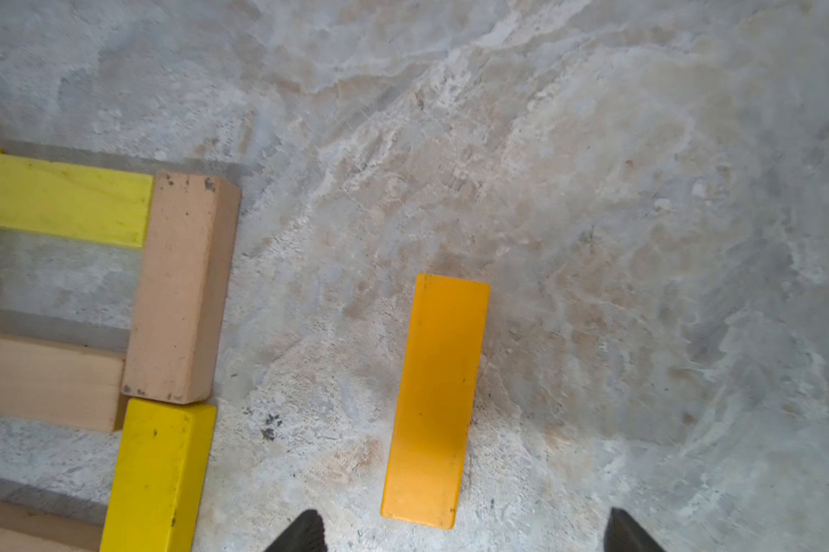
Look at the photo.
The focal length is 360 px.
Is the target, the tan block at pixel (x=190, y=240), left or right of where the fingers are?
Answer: Left
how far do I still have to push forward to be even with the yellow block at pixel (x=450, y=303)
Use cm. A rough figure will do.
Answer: About 7 cm
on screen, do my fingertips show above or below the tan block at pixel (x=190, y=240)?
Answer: Below
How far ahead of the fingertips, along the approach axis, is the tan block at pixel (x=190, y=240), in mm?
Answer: About 89 mm
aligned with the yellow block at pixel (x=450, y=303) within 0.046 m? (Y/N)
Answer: Y
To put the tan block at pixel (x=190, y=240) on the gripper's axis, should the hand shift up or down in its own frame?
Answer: Up
